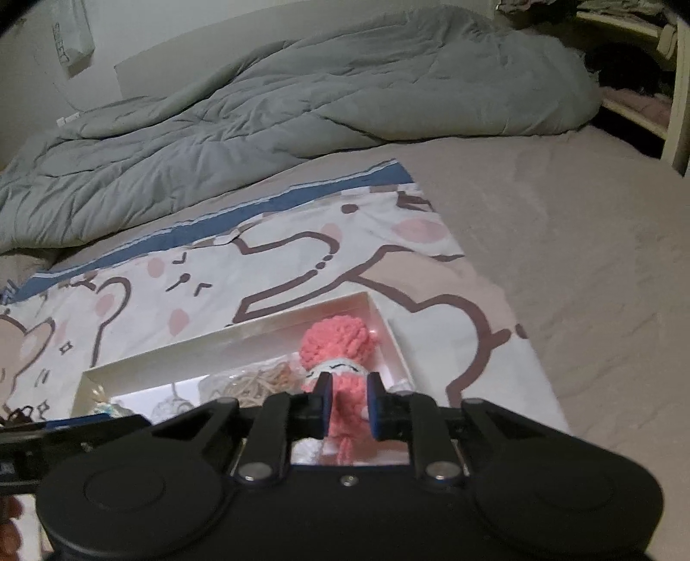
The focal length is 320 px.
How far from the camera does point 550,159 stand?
19.88 inches

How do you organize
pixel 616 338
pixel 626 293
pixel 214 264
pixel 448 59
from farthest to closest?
pixel 448 59 → pixel 214 264 → pixel 626 293 → pixel 616 338

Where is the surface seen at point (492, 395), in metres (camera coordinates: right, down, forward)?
(0.104, 0.071, 0.216)

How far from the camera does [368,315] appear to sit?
0.273 m

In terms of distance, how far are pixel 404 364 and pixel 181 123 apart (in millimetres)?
843

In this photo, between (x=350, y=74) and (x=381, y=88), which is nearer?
(x=381, y=88)

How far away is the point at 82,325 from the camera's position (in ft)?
1.166

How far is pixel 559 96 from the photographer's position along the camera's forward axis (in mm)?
551

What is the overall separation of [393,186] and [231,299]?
26.6 cm

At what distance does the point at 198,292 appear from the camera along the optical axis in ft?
1.221

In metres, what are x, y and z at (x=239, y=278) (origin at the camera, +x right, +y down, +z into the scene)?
(-0.136, -0.026, 0.373)

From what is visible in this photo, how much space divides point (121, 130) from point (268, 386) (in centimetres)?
93.7

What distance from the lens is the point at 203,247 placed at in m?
0.429

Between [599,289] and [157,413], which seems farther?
[599,289]

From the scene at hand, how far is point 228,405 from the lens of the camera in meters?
0.088

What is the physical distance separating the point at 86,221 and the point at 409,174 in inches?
27.34

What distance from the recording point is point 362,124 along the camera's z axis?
57.8 centimetres
